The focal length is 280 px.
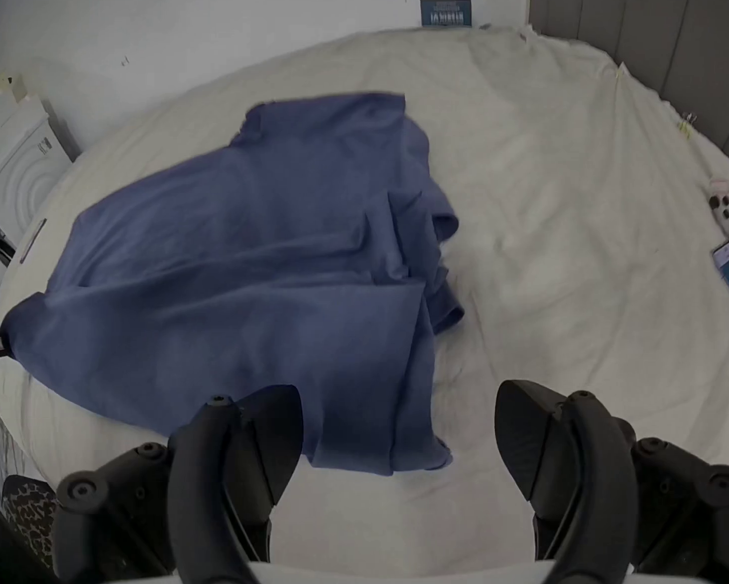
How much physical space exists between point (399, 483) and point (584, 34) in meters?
0.839

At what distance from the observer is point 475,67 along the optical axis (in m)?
0.336

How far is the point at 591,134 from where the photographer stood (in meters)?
0.212

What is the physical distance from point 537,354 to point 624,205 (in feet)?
0.556

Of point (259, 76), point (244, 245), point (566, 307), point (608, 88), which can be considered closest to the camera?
point (566, 307)

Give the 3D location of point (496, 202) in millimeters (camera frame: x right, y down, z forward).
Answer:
(105, -71, 204)

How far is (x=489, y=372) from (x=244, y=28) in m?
1.188

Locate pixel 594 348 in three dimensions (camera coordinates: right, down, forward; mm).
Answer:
(140, 40, 136)

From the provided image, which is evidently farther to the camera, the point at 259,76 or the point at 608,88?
the point at 259,76

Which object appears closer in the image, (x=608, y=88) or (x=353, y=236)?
(x=353, y=236)

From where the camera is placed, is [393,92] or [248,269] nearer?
[248,269]

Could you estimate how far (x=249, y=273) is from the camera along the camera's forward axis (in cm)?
20.6

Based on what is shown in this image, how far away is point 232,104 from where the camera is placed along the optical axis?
450 mm

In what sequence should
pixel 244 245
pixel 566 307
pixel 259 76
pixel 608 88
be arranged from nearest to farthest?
pixel 566 307, pixel 244 245, pixel 608 88, pixel 259 76

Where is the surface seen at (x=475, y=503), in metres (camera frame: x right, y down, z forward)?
(0.054, 0.115, 0.119)

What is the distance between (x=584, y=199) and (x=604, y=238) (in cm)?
4.2

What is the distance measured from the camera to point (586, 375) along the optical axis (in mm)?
131

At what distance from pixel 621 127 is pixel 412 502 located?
427 mm

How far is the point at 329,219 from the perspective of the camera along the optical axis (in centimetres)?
22.1

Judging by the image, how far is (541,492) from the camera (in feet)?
0.242

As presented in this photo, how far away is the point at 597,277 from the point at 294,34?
1.104 metres

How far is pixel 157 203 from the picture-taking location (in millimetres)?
304

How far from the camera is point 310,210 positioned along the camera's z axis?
0.759 ft
